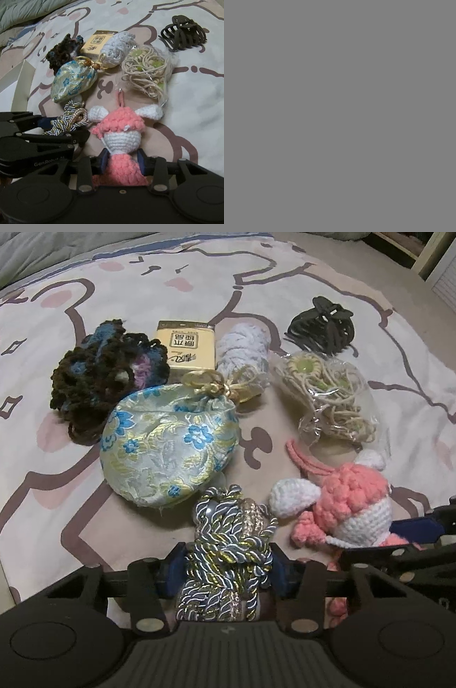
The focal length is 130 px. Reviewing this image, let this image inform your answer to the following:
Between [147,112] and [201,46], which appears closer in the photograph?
[147,112]

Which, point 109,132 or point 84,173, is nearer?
point 84,173

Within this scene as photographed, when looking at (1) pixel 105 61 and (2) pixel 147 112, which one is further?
(1) pixel 105 61

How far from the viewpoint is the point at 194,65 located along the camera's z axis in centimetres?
17.2

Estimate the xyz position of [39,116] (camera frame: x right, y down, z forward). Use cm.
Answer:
(-11.6, 0.5, 18.4)

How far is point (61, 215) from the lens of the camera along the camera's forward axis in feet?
0.12

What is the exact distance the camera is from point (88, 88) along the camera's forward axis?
0.714 ft

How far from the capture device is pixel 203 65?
0.17 m

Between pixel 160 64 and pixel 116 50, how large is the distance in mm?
73

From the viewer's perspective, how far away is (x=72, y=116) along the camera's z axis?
7.09 inches

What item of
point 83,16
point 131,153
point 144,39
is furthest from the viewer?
point 83,16

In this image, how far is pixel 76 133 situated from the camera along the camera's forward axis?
17.0cm

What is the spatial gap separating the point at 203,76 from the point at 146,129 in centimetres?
12.9

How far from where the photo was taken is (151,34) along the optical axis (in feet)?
0.72

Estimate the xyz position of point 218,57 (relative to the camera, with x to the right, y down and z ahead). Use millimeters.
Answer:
(194, -108, 161)

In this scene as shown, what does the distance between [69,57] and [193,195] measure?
0.855ft

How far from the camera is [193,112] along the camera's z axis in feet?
0.50

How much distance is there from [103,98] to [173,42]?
169 millimetres

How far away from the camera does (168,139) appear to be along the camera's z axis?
15.5 cm

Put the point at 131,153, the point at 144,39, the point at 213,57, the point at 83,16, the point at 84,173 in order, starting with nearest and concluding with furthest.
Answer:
the point at 84,173 → the point at 131,153 → the point at 213,57 → the point at 144,39 → the point at 83,16

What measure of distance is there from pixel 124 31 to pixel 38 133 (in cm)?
28.3

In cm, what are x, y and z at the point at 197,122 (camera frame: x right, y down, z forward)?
(11.7, 1.4, 14.7)

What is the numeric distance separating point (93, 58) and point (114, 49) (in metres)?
0.06
